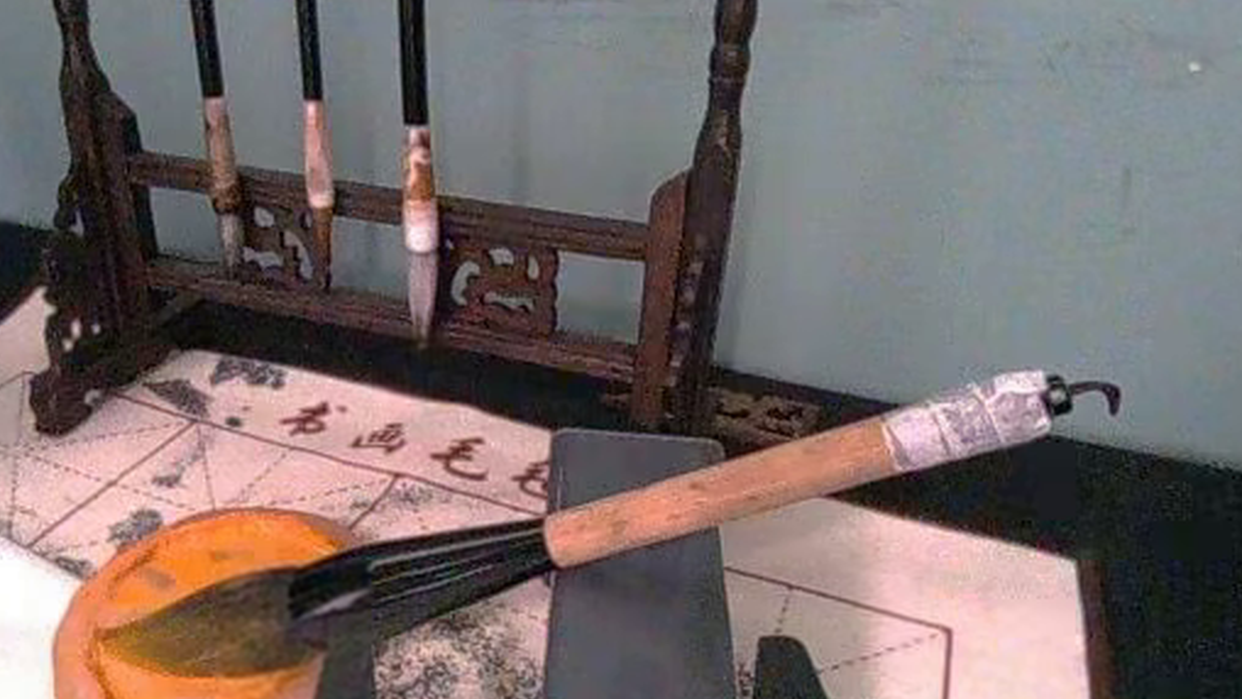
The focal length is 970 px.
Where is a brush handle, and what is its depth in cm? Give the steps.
Pixel: (993, 414)
Edge pixels: (548, 551), (1048, 398)
Apparent span = √((1048 - 548)² + (551 - 398)²) = 523 px
Physical span ≈ 11.2 cm
Depth = focal length · physical span / apparent span = 970 · 11.2 / 523 = 20.8 cm
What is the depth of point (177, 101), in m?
0.525
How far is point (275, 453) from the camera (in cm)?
39.1
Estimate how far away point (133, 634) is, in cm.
27.8
